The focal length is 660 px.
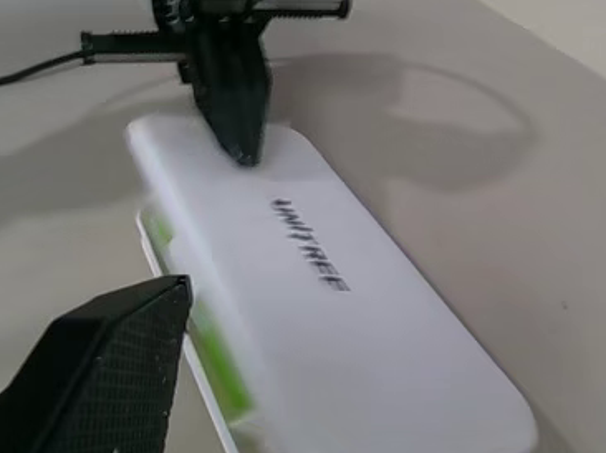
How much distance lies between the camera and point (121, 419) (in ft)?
0.248

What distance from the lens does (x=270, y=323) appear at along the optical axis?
0.207 m

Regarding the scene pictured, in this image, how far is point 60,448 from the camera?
63mm

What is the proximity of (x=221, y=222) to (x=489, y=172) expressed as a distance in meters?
0.138

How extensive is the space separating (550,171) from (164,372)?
0.257 metres

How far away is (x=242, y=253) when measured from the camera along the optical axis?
0.233 meters

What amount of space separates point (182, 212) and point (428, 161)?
132mm

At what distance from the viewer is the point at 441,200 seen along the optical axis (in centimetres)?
30.0

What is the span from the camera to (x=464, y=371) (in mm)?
203

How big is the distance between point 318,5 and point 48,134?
0.540 ft

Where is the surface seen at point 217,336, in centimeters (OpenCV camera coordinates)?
(-2.7, 3.6, 21.5)

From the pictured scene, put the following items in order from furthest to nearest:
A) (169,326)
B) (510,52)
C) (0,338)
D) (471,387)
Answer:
1. (510,52)
2. (0,338)
3. (471,387)
4. (169,326)

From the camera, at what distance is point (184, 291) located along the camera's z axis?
0.103 metres

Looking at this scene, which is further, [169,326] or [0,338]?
[0,338]

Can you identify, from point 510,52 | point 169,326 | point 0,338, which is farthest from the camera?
point 510,52

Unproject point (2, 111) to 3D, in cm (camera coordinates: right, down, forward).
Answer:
(-16.9, -6.5, 38.6)

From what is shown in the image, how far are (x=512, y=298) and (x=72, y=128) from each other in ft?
0.828

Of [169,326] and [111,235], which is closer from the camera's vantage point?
[169,326]

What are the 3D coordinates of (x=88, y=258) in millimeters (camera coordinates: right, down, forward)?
(-93, 14, 293)

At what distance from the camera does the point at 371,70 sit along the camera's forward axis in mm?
391

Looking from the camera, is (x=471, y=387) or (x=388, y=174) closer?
(x=471, y=387)

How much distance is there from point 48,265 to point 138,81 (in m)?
0.144

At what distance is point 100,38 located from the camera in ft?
0.985
